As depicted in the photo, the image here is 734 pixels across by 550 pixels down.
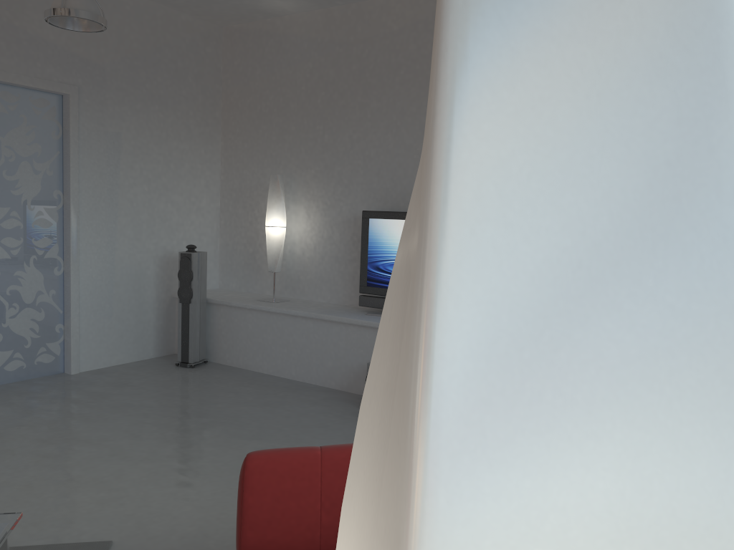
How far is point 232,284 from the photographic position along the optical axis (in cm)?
702

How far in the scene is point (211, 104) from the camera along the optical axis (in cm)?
684

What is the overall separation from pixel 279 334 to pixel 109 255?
1.76 meters

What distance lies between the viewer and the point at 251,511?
2.11m

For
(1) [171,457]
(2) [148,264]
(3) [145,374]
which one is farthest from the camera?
(2) [148,264]

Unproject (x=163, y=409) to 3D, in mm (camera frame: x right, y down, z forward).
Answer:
(-1548, 1020, 4824)

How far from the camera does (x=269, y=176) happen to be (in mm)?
6640

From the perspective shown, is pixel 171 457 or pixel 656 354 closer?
pixel 656 354

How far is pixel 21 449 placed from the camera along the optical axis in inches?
155

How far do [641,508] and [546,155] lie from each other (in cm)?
17

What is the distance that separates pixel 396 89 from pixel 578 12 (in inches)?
223

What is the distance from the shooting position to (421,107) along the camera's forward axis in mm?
5615

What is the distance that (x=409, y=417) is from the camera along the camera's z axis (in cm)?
29

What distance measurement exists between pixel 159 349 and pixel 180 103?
8.31ft

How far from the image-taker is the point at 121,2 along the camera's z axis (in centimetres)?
585

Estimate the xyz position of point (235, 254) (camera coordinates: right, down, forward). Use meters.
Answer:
(-1.44, -0.22, 6.97)

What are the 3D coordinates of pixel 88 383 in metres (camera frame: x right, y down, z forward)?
(-2.39, 0.93, 5.45)

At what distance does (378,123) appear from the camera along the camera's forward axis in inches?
231

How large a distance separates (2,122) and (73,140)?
0.56 metres

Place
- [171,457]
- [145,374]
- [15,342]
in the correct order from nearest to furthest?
[171,457] < [15,342] < [145,374]

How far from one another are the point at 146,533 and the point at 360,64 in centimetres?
446

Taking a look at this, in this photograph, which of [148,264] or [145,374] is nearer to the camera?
[145,374]

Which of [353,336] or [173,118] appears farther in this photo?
[173,118]
